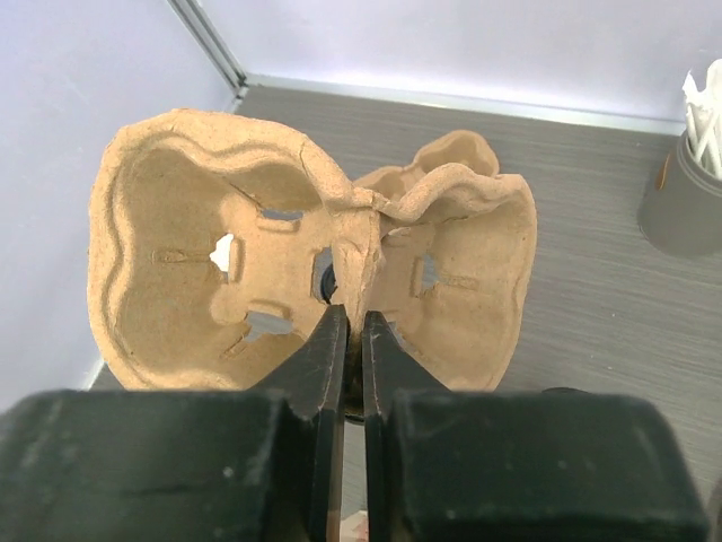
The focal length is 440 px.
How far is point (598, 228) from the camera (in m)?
0.571
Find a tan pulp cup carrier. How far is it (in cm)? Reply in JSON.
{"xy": [188, 177], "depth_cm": 16.9}
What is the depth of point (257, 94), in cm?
82.5
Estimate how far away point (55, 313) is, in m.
0.677
